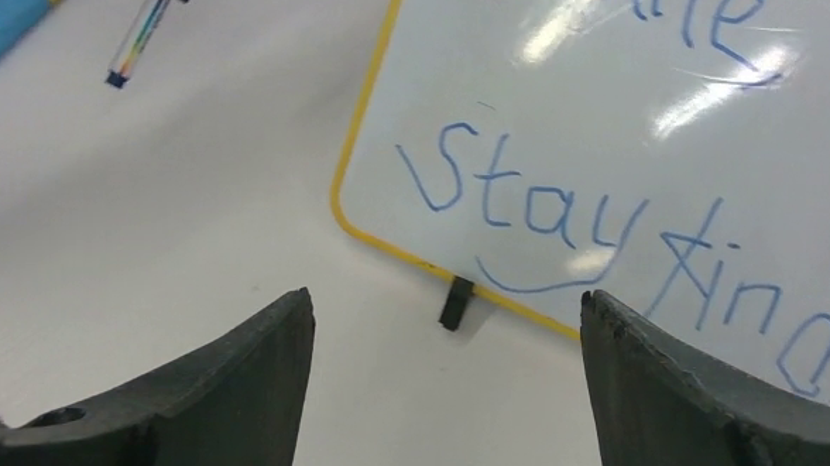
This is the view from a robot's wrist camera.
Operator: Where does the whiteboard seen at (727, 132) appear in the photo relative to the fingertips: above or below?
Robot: Above
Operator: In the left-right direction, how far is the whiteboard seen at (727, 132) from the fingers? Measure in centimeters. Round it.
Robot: Right by 14cm
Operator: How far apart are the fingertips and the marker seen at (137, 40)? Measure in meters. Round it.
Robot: 0.27m
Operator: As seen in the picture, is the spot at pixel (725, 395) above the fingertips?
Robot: No
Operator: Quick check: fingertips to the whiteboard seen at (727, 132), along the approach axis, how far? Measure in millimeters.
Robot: 155mm
